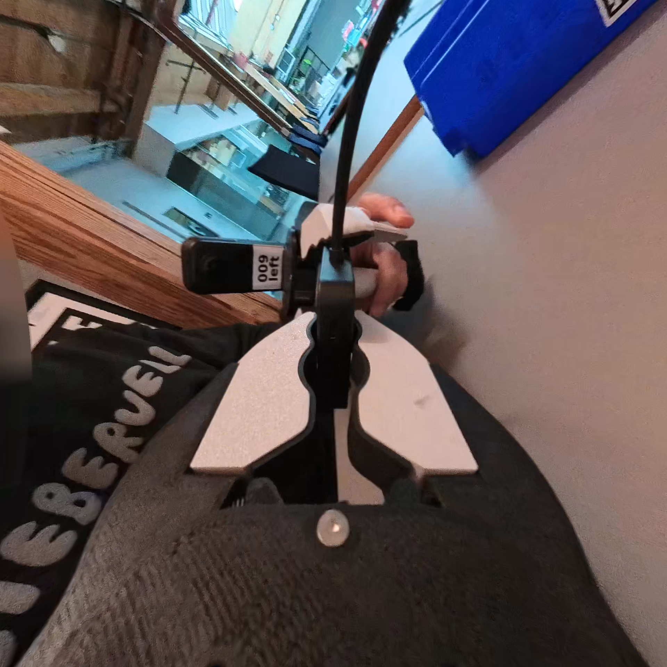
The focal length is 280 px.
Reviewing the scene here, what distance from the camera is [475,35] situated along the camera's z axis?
22.6 centimetres

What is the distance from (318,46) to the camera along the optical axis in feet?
14.566

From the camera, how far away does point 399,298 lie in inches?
9.96

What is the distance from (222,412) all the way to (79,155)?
17.269 ft

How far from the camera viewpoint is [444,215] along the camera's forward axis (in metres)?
0.315

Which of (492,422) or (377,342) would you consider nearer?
(492,422)

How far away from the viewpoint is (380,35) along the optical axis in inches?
2.68

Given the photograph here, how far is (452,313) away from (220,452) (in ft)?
0.712

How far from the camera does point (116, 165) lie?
4.154m

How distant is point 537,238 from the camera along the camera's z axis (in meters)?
0.202

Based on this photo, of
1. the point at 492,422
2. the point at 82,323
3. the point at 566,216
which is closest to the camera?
the point at 492,422

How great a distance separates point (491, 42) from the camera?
230 millimetres

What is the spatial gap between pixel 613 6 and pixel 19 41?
189.59 inches

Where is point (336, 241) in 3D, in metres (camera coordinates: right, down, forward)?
(0.001, -0.037, 0.114)

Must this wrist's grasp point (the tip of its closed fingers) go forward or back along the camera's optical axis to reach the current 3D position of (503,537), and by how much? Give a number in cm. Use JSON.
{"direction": "back", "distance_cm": 9.2}

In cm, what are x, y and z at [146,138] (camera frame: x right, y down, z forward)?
(-296.6, -309.3, 443.7)

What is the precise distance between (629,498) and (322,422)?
32.2 cm

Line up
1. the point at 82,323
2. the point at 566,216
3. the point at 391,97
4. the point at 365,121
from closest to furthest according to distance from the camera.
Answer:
the point at 566,216
the point at 82,323
the point at 391,97
the point at 365,121

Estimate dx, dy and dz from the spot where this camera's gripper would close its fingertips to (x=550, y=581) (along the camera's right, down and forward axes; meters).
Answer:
(0.036, 0.049, -0.098)

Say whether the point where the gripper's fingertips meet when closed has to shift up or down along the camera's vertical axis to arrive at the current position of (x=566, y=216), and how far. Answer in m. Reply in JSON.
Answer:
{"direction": "up", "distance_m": 0.073}

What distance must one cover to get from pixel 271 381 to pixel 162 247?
2.886ft

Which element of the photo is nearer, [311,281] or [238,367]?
[238,367]

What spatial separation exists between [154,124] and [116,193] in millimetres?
1620

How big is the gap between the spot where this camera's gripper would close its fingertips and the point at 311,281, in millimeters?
84

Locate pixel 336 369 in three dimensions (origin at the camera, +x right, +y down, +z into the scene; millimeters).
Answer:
(1, 14, 110)

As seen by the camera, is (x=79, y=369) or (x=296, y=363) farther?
(x=79, y=369)

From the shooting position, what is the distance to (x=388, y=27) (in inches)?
2.63
